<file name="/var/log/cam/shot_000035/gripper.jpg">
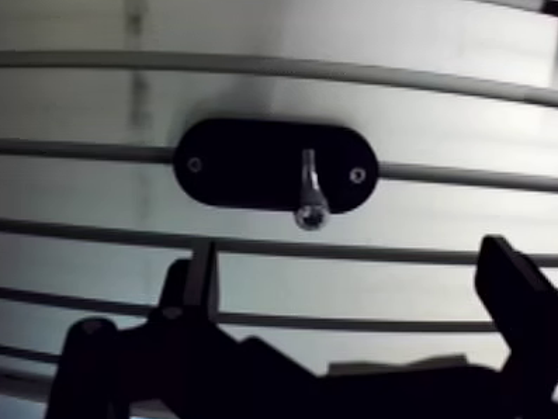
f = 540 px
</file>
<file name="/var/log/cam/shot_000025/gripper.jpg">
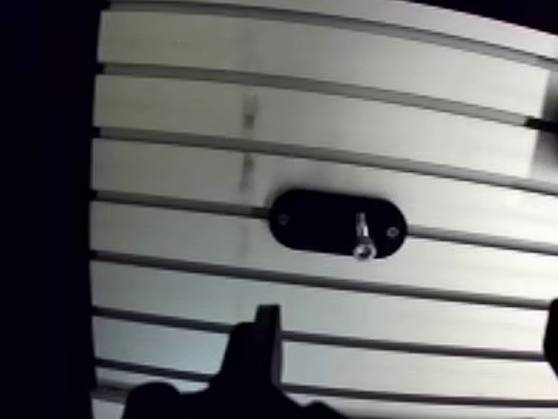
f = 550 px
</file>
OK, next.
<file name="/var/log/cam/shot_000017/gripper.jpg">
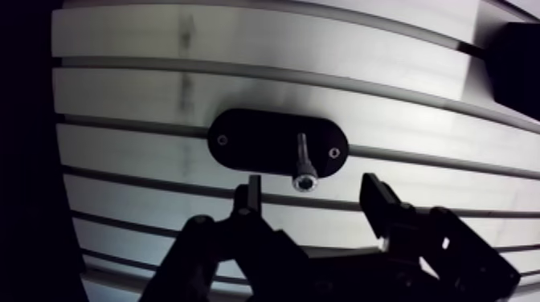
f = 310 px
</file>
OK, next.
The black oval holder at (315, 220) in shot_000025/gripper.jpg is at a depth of 16.0 in.
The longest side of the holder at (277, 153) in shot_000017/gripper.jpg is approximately 4.0 in.
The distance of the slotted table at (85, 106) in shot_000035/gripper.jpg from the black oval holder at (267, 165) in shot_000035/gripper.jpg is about 4.0 in.
